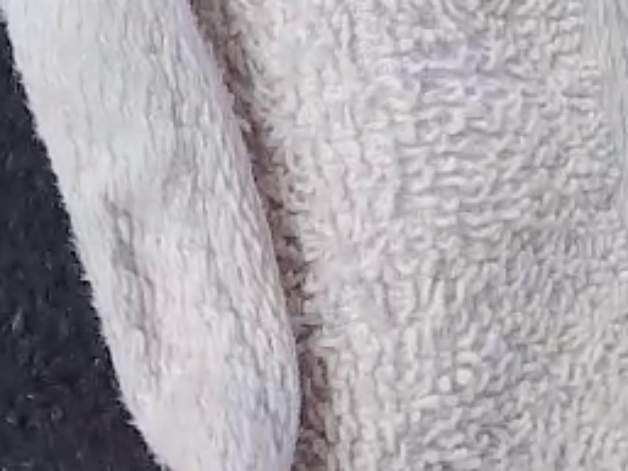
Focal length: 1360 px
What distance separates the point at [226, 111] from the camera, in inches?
4.8

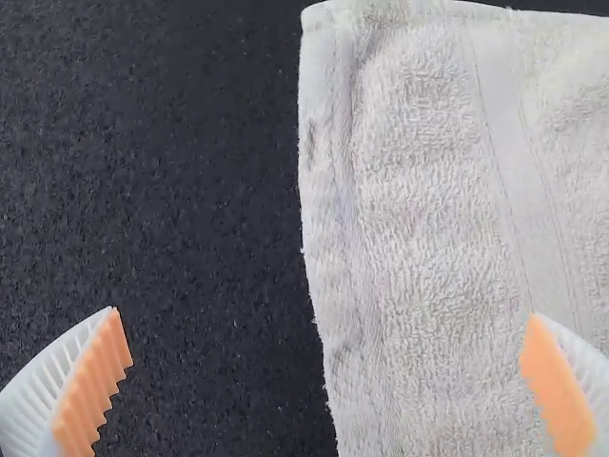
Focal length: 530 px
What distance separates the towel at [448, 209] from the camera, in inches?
6.6

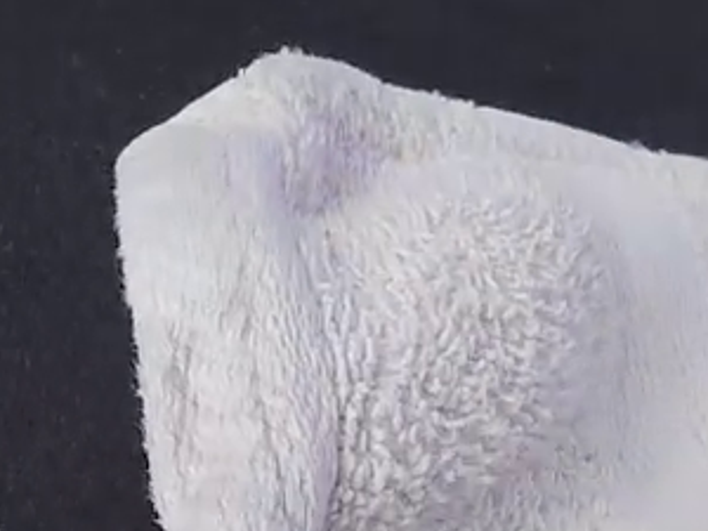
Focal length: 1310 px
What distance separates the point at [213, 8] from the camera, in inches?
8.3

